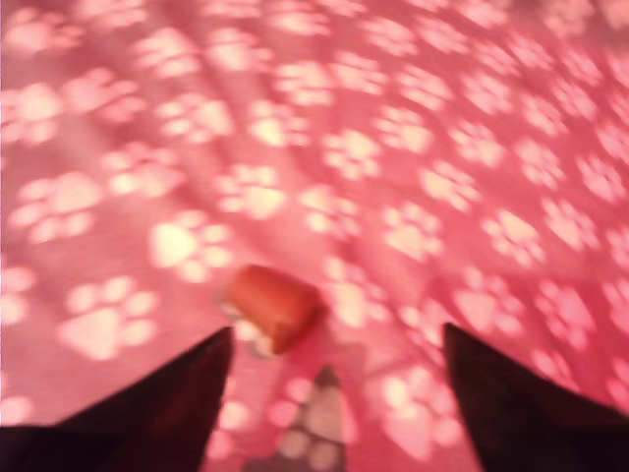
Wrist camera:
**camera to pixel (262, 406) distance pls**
~171 millimetres

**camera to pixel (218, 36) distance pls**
~266 millimetres

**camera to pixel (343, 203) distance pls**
~227 millimetres

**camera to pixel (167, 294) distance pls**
~184 millimetres

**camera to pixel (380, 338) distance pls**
~194 millimetres

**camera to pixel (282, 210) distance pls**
~215 millimetres

